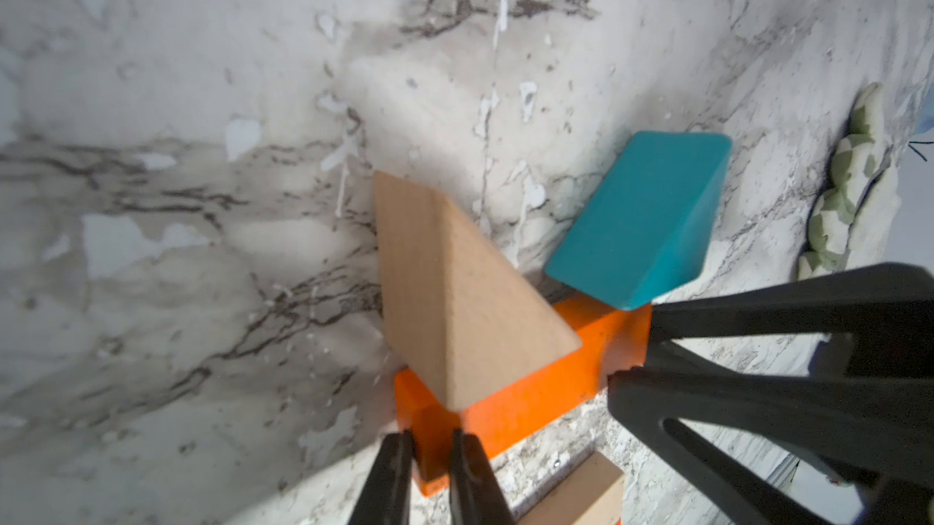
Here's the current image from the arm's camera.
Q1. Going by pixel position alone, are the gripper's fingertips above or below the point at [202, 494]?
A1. above

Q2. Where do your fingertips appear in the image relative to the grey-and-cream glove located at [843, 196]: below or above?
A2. below

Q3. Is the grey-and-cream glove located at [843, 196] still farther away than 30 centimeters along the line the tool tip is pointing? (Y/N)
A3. N

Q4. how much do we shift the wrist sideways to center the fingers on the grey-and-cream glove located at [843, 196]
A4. right 30.4 centimeters

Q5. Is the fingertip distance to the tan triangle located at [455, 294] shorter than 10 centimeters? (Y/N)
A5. Y

